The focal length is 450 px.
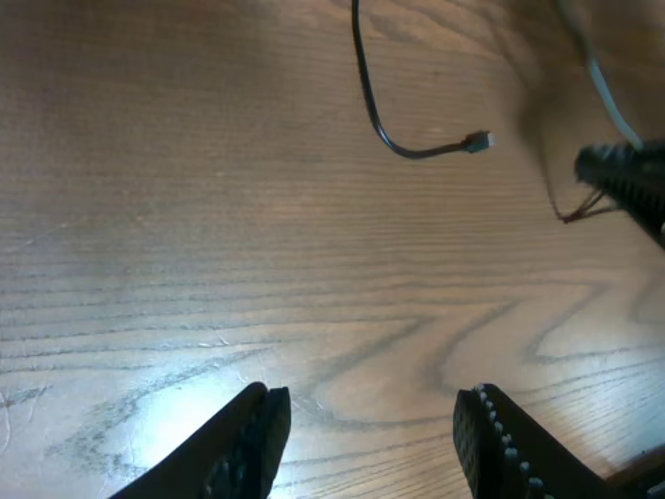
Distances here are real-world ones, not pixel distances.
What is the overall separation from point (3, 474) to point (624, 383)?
0.471m

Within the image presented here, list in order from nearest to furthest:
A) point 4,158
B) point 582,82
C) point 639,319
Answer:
point 4,158, point 582,82, point 639,319

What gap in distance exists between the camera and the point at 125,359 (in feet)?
0.769

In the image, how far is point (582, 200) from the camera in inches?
14.10

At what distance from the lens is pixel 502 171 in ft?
1.053

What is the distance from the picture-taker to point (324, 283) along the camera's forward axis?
273 mm

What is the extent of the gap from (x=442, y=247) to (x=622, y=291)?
0.706 ft

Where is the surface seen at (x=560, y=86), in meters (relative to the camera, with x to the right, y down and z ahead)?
(0.178, -0.128, 0.336)

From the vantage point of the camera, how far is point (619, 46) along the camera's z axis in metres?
0.360

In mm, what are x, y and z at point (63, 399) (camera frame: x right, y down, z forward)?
(-128, 72, 225)

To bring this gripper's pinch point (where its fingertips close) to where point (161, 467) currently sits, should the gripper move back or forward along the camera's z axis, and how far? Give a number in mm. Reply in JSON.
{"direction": "back", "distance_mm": 31}

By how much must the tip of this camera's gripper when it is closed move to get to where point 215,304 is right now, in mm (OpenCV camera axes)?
(-70, -4, 154)

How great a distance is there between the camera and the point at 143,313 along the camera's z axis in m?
0.236

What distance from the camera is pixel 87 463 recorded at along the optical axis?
0.232m

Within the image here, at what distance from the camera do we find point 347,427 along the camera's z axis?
0.289 metres

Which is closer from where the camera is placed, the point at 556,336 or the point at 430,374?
the point at 430,374

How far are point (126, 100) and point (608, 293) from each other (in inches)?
15.68

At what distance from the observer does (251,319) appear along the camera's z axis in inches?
10.16

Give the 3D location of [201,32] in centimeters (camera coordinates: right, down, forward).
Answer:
(-6.6, -11.0, 23.4)

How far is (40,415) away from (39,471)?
28 mm

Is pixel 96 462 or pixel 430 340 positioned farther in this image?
pixel 430 340

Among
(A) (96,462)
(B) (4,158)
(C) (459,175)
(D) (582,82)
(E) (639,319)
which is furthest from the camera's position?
(E) (639,319)

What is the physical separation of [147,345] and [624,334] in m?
0.404

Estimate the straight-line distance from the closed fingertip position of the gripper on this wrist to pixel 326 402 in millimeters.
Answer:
197

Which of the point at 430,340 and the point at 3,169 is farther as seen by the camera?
the point at 430,340

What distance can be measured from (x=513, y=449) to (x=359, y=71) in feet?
0.802

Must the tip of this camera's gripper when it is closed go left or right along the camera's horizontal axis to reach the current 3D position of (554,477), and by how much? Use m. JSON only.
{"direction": "right", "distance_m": 0.022}
